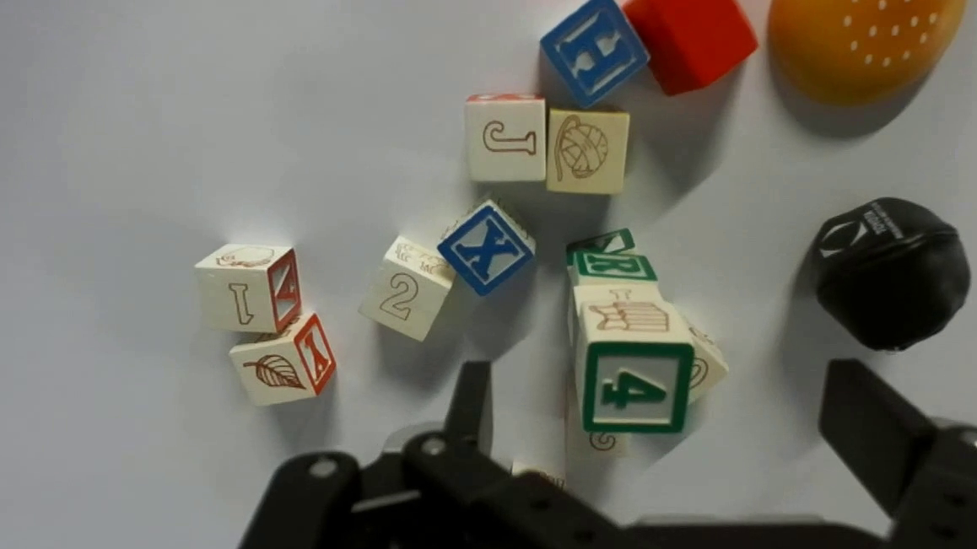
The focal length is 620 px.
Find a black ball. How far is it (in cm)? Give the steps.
Position in the image: (893, 273)
Endpoints: (861, 206), (921, 341)
Span in pixels = √((921 - 861)² + (341 - 206)²) = 148 px
Physical span ≈ 6.0 cm
Distance = focal length × physical span / span in pixels = 620 × 6.0 / 148 = 25.1 cm
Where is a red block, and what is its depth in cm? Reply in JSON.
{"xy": [692, 37], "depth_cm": 21.5}
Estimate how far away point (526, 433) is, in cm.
32.4
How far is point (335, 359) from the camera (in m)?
0.305
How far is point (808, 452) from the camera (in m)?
0.329
